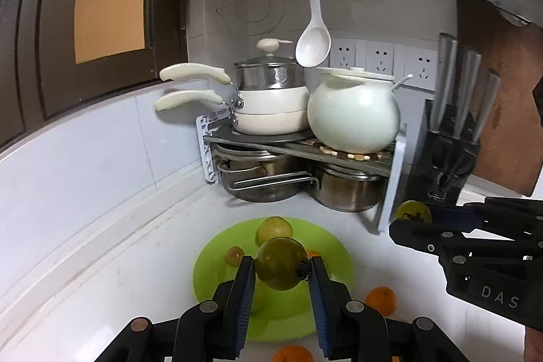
Is the small green round fruit at [280, 254] narrower than a width of 4 cm?
Yep.
How does the small green round fruit at [280, 254] compare with the green plate at [284, 317] in distance from the camera? Answer closer or farther.
closer
Toward the small green round fruit at [280, 254], does the green plate at [284, 317] need to move up or down in the image?
up
